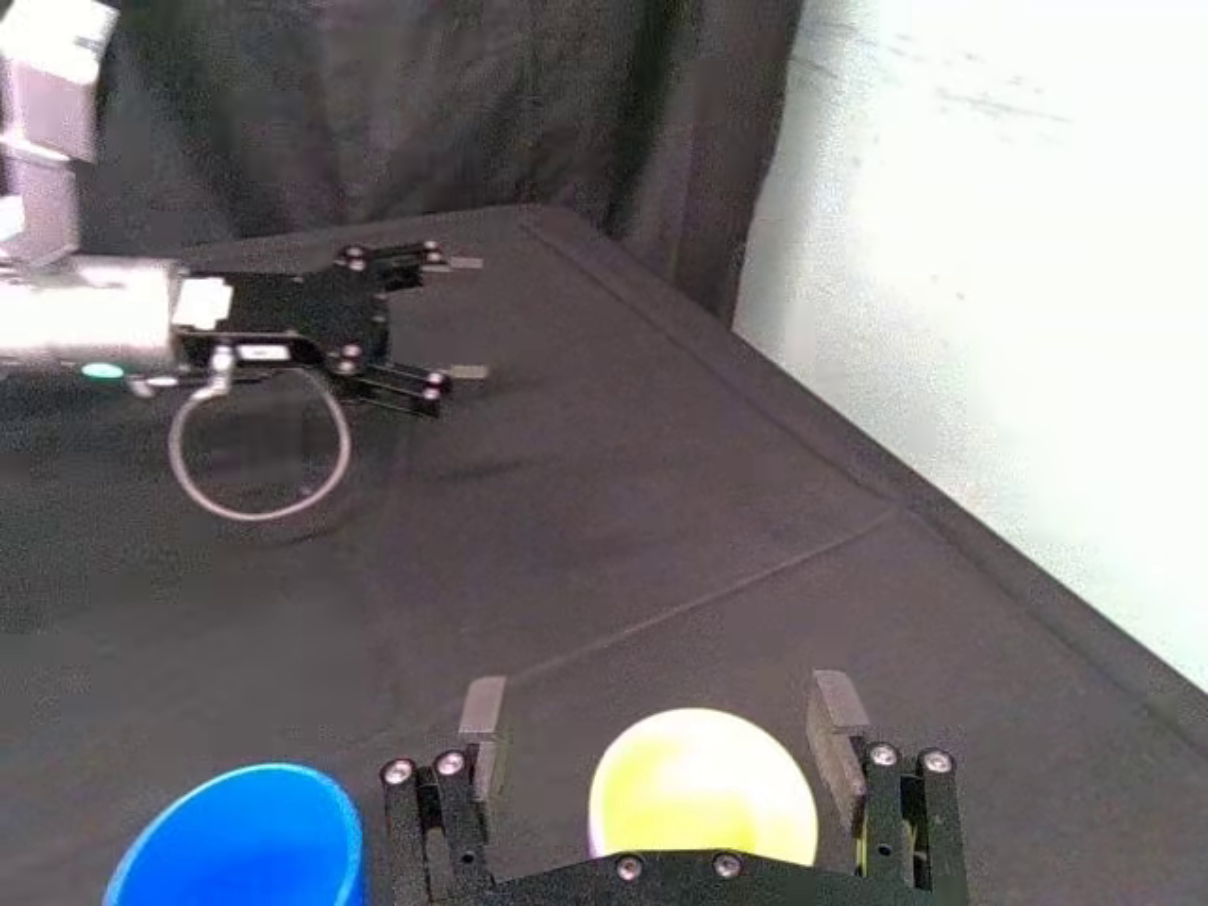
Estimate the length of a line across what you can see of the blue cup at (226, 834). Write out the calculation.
Real size: about 6.1 cm
Edge pixels: (140, 834), (361, 834)
Apparent size = 361 - 140 = 221 px
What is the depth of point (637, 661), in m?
0.362
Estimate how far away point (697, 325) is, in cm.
63.5
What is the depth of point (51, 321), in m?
0.330
